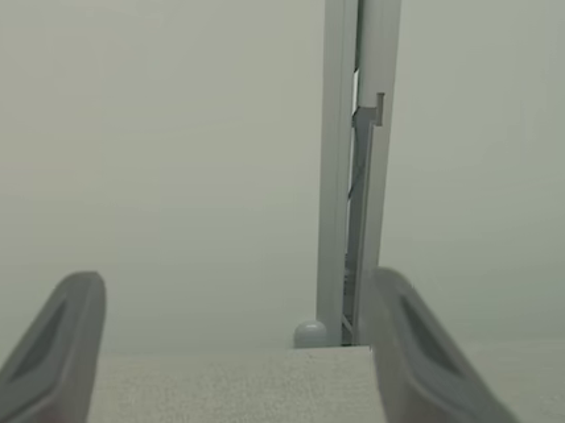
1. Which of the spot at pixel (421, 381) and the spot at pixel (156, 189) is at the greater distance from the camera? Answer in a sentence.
The spot at pixel (156, 189) is the more distant one.
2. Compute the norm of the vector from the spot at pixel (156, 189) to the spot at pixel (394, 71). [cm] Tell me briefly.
~26.9 cm
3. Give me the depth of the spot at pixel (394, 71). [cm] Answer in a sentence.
Its depth is about 66.4 cm.
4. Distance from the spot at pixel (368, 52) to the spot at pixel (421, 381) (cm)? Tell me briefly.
approx 60.5 cm
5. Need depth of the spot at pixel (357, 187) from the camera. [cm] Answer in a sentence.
It's about 71.0 cm away.
